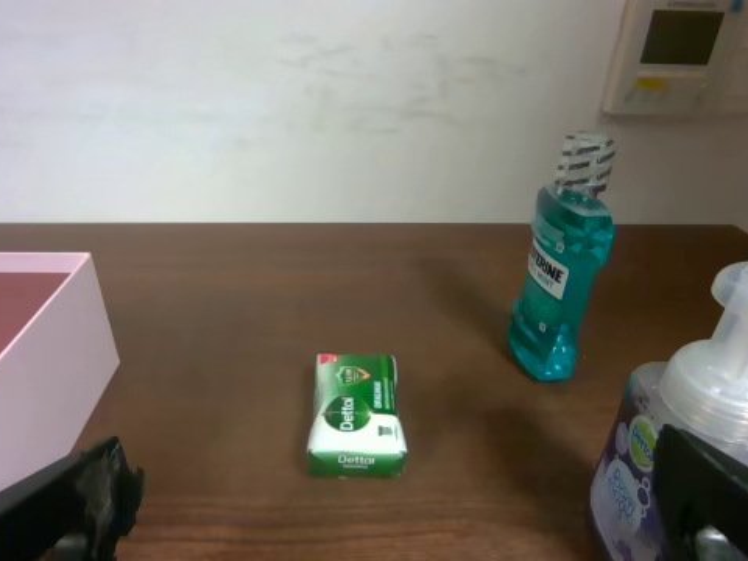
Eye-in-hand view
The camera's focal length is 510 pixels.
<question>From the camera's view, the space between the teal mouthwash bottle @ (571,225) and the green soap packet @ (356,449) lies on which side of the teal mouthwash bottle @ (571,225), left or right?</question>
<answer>left</answer>
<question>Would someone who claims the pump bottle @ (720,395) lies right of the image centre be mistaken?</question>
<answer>no</answer>
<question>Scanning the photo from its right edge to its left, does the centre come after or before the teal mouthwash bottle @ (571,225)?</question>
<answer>after</answer>
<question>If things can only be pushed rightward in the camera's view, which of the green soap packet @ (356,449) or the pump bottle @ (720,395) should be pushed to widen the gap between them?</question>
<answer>the pump bottle</answer>
